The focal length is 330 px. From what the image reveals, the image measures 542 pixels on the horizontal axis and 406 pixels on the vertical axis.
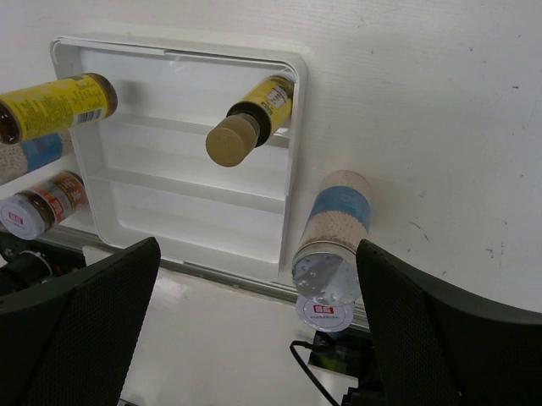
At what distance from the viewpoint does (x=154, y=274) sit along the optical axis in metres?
0.144

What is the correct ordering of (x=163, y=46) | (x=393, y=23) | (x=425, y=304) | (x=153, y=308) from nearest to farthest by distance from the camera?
(x=425, y=304) < (x=393, y=23) < (x=163, y=46) < (x=153, y=308)

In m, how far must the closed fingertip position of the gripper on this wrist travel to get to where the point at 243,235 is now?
0.301

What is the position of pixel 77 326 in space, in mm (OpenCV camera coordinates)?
(-51, 31, 86)

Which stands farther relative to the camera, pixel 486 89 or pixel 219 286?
pixel 219 286

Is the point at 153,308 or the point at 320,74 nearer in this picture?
the point at 320,74

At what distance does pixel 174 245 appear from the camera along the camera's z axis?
0.478 m

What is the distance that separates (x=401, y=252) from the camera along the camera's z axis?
0.398 m

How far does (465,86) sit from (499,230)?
160 millimetres

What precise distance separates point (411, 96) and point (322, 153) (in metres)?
0.103

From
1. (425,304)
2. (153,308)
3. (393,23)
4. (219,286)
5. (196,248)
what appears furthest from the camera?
(153,308)

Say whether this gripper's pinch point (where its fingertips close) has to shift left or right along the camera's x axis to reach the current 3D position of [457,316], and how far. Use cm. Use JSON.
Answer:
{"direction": "right", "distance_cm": 4.5}

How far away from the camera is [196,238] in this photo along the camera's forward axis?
0.474m

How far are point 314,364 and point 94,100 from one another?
0.491 metres

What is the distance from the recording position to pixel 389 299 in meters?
0.107

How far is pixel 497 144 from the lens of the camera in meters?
0.311

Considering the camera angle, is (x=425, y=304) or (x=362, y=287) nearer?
(x=425, y=304)

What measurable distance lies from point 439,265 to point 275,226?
20.3 centimetres

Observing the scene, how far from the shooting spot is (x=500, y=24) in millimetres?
268

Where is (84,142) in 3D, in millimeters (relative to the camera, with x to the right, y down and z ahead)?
(-231, -81, 407)

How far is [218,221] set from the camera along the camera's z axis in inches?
17.62

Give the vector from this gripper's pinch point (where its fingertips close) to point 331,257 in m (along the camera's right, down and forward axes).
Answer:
(0.051, 0.020, 0.097)

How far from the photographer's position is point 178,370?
0.669 metres

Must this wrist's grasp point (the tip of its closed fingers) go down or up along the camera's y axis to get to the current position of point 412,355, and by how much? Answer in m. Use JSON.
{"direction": "down", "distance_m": 0.024}

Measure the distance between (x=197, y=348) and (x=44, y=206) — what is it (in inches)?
13.97

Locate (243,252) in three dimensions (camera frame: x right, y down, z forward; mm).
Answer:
(-39, 62, 464)

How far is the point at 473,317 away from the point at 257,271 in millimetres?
392
